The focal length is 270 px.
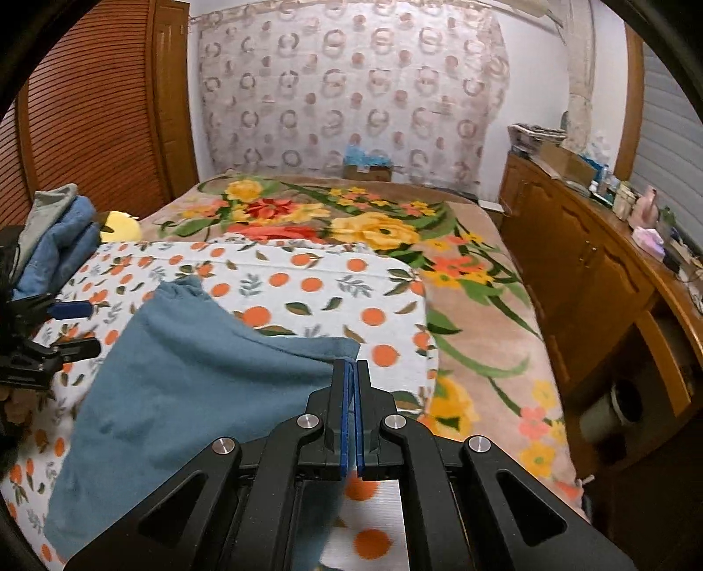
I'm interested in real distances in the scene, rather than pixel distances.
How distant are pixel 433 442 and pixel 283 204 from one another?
995mm

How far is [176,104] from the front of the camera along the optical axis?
1.275m

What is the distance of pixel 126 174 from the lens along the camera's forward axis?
74.8 cm

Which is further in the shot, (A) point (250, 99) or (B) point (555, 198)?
(A) point (250, 99)

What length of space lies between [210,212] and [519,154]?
1874 mm

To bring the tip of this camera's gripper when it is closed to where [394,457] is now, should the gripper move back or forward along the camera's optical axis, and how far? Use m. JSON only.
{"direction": "back", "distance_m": 0.062}

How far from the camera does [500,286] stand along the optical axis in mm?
644

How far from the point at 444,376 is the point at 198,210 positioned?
979mm

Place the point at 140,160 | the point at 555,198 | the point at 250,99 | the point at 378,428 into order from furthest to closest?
the point at 250,99, the point at 555,198, the point at 140,160, the point at 378,428

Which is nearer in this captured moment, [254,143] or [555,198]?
[555,198]

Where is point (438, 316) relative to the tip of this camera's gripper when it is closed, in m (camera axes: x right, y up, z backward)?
(0.181, 0.009, -0.417)

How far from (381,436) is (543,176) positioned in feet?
5.674

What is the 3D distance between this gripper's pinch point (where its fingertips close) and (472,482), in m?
0.081

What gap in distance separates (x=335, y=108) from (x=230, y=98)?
80.9 centimetres

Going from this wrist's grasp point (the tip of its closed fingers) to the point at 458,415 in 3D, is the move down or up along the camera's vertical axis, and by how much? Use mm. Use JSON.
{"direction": "down", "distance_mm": 137}

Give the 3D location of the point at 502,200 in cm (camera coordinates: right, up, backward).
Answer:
(112.9, 75.1, -171.3)

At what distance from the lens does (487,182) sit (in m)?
1.750

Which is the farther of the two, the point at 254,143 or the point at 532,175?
the point at 254,143

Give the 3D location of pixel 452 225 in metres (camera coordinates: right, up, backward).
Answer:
(0.375, 0.280, -0.924)

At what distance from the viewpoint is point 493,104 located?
1.341 meters

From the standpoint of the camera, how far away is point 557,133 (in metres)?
1.161

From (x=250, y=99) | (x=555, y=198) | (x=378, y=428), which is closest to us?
(x=378, y=428)

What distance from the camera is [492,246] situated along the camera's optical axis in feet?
2.702

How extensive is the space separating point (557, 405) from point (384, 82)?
1.927 m

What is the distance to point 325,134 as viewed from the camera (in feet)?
5.483

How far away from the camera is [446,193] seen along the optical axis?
1.223 metres

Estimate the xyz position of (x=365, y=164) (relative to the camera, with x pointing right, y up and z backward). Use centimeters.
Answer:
(10.7, 87.2, -160.4)
